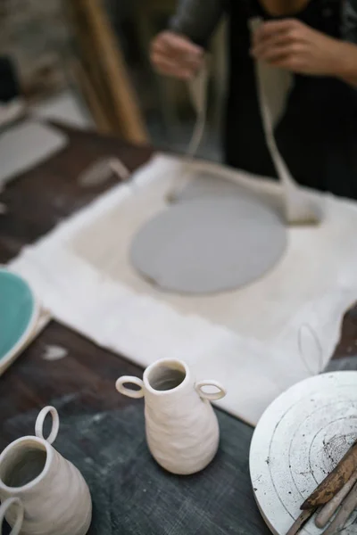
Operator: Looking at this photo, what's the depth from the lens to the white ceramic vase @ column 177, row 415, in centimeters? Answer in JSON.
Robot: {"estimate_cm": 74.1}
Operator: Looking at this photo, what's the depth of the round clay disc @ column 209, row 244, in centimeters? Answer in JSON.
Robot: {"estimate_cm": 108.2}
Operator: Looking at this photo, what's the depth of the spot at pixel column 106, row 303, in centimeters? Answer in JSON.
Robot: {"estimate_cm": 104.3}
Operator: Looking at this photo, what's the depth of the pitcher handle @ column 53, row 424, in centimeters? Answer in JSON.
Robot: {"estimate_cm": 76.0}
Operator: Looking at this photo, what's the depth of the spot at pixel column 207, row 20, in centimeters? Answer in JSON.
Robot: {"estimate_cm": 122.5}
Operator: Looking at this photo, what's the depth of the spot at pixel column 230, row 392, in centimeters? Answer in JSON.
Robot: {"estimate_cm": 87.5}
